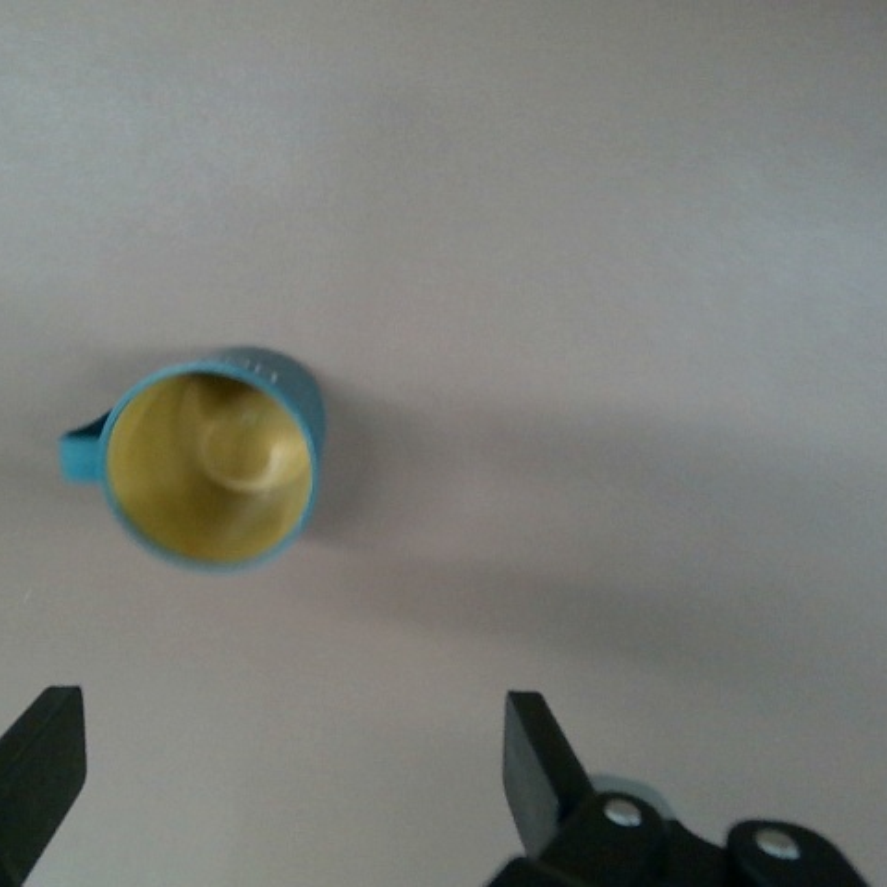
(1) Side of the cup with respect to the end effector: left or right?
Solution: Left
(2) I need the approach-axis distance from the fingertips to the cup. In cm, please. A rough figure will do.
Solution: Approximately 21 centimeters
